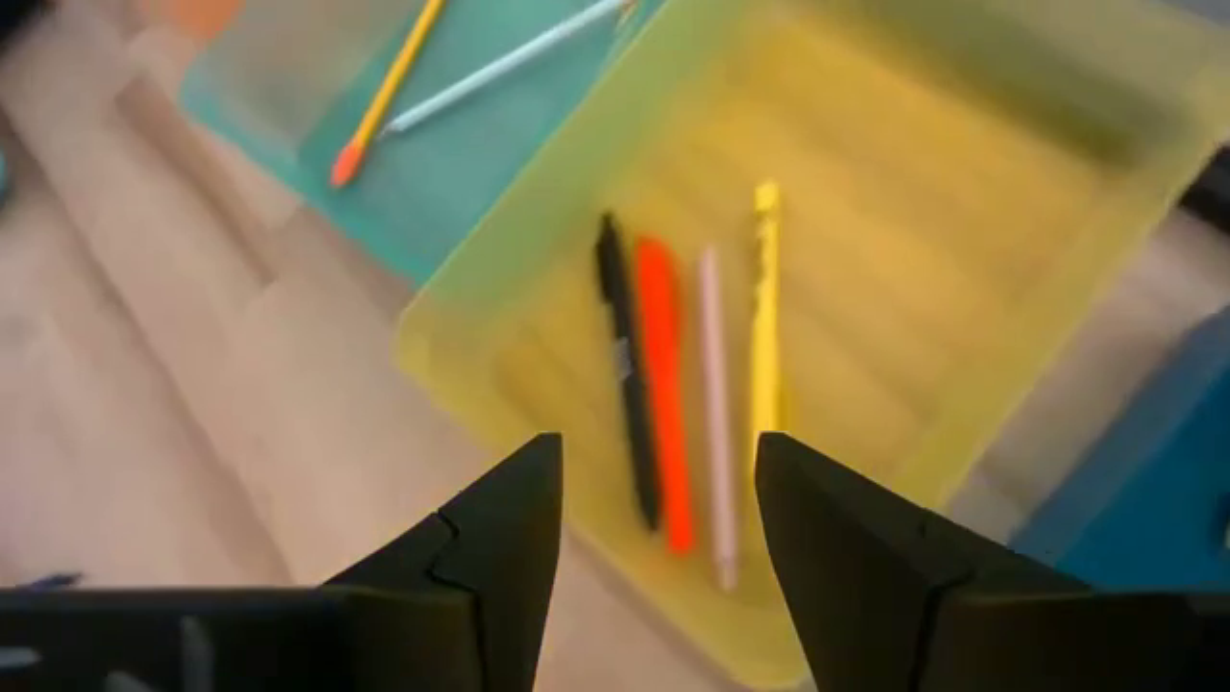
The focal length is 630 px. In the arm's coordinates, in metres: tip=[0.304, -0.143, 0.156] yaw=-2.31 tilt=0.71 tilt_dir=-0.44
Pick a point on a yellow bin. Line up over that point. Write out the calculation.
Yellow bin: at (984, 135)
Spot straight below the gripper: (733, 509)
Gap right in the picture ≈ 0.120 m
Gap up in the picture ≈ 0.161 m
Picture right, in the arm's axes = (cos(yaw), sin(yaw)) = (cos(-2.31), sin(-2.31)) = (-0.674, -0.739)
Picture up, in the arm's axes = (-sin(yaw), cos(yaw)) = (0.739, -0.674)
Move = gap right · picture right + gap up · picture up = 0.120 · (-0.674, -0.739) + 0.161 · (0.739, -0.674) = (0.038, -0.197) m
Target = tip + move = (0.304, -0.143) + (0.038, -0.197) = (0.342, -0.340) m
Length of the move = √(0.038² + (-0.197)²) = 0.201 m
Lined up before the move (within 0.02 m)? 0.201 ≥ 0.02, so no
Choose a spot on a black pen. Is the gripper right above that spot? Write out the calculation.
Black pen: at (612, 268)
Spot straight below the gripper: (733, 509)
Gap right in the picture ≈ -0.049 m
Gap up in the picture ≈ 0.109 m
Picture right, in the arm's axes = (cos(yaw), sin(yaw)) = (cos(-2.31), sin(-2.31)) = (-0.674, -0.739)
Picture up, in the arm's axes = (-sin(yaw), cos(yaw)) = (0.739, -0.674)
Move = gap right · picture right + gap up · picture up = -0.049 · (-0.674, -0.739) + 0.109 · (0.739, -0.674) = (0.114, -0.037) m
Target = tip + move = (0.304, -0.143) + (0.114, -0.037) = (0.418, -0.180) m
Length of the move = √(0.114² + (-0.037)²) = 0.120 m
Lined up (within 0.02 m)? 0.120 ≥ 0.02, so no
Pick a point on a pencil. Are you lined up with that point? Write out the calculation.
Pencil: at (352, 152)
Spot straight below the gripper: (733, 509)
Gap right in the picture ≈ -0.199 m
Gap up in the picture ≈ 0.195 m
Picture right, in the arm's axes = (cos(yaw), sin(yaw)) = (cos(-2.31), sin(-2.31)) = (-0.674, -0.739)
Picture up, in the arm's axes = (-sin(yaw), cos(yaw)) = (0.739, -0.674)
Move = gap right · picture right + gap up · picture up = -0.199 · (-0.674, -0.739) + 0.195 · (0.739, -0.674) = (0.278, 0.016) m
Target = tip + move = (0.304, -0.143) + (0.278, 0.016) = (0.582, -0.127) m
Length of the move = √(0.278² + 0.016²) = 0.278 m
Lined up (within 0.02 m)? 0.278 ≥ 0.02, so no
